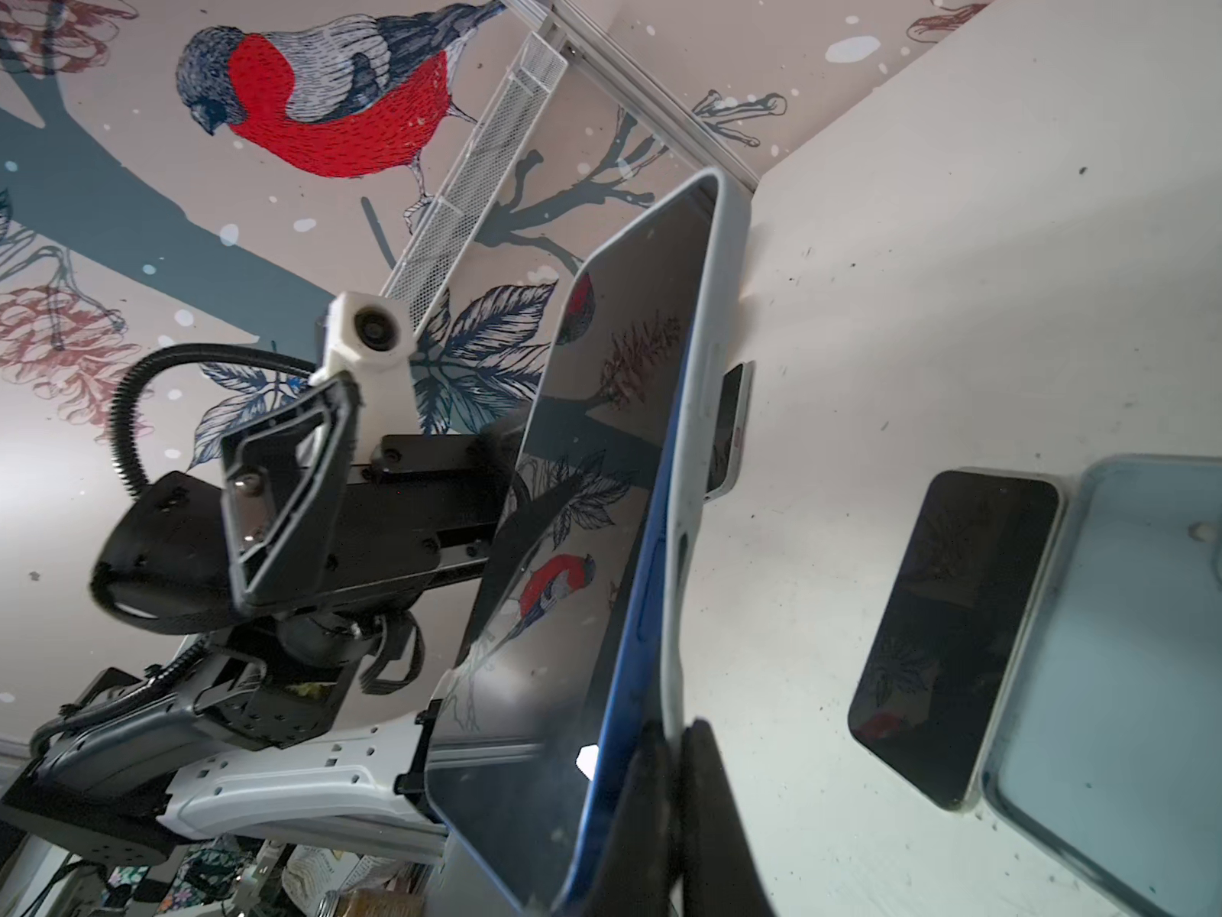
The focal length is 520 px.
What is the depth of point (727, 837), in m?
0.067
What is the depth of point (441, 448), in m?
0.260
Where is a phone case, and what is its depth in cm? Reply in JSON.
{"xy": [1129, 762], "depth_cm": 18.5}
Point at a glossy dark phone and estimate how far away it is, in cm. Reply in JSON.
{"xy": [931, 682], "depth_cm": 25.0}
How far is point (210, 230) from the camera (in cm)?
59.1
